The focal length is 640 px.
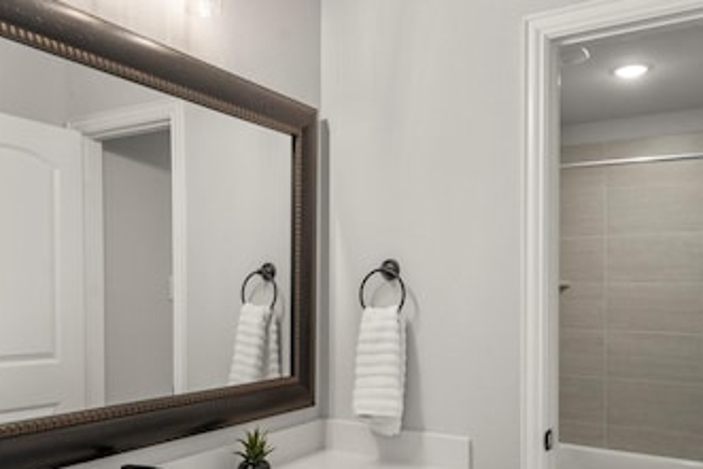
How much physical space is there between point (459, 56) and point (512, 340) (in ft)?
2.74

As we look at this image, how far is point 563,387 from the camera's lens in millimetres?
3749

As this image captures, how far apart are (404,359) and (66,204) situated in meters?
1.02

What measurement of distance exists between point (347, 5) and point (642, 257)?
91.7 inches

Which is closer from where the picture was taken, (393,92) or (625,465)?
(393,92)

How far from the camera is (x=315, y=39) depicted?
7.11 feet

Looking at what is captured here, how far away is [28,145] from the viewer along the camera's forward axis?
135 cm

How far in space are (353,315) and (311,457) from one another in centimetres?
47

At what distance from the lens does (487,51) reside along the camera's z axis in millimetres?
1850

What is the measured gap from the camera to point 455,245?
1862mm

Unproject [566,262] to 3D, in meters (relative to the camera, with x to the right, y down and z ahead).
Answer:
(1.30, 0.17, 3.82)

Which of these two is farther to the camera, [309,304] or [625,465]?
[625,465]

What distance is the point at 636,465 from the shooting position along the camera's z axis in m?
3.33

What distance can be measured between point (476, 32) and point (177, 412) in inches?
52.2

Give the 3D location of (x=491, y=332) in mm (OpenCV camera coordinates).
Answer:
(399, 279, 1786)

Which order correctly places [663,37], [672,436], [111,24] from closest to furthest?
[111,24], [663,37], [672,436]

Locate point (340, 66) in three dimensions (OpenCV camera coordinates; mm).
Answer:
(-30, -539, 2137)

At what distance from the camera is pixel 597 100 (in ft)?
11.1

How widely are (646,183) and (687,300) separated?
2.25 ft

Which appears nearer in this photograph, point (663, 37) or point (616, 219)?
point (663, 37)

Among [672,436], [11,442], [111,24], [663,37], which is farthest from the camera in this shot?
[672,436]

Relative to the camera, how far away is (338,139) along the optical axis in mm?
2125

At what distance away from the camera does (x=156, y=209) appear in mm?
1617
